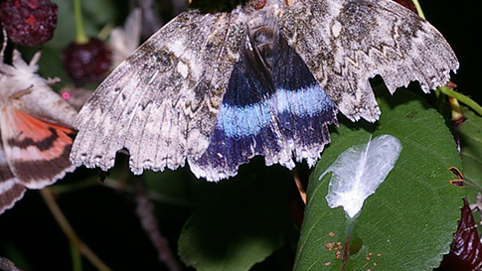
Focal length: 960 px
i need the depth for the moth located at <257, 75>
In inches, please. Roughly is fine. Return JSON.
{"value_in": 8}
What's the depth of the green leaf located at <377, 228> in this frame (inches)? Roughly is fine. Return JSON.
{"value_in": 8}
